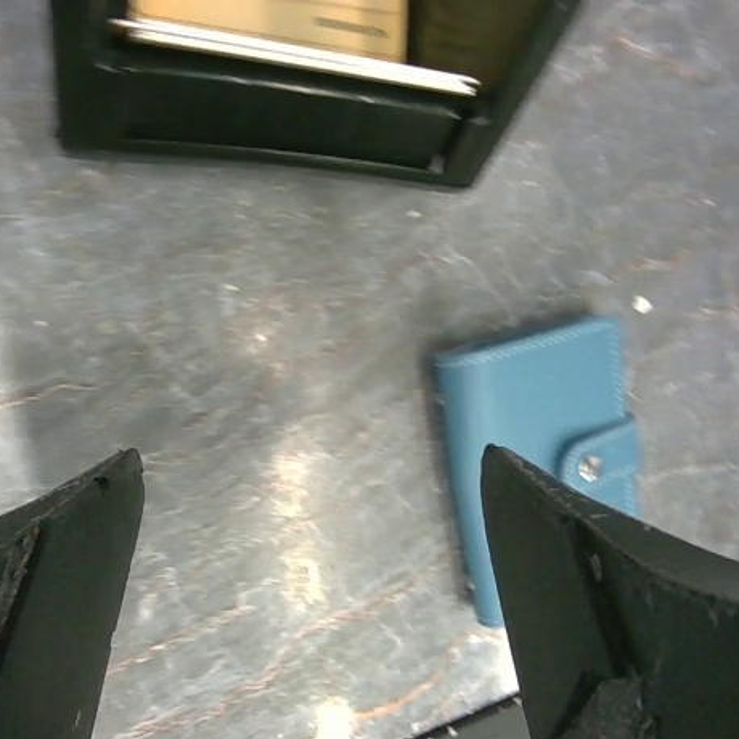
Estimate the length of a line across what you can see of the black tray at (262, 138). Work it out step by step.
Real size ≈ 11.8 cm
Opposite edges: (58, 93), (526, 93)
Size in the image = 526 - 58 = 468 px
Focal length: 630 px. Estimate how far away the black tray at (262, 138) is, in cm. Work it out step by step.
Depth = focal length · real size / size in the image = 630 · 11.8 / 468 = 15.9 cm
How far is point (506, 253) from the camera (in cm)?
23.6
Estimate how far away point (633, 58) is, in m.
0.247
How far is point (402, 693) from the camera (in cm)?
24.1
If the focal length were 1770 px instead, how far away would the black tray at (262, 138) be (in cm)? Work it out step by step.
Depth = focal length · real size / size in the image = 1770 · 11.8 / 468 = 44.6 cm
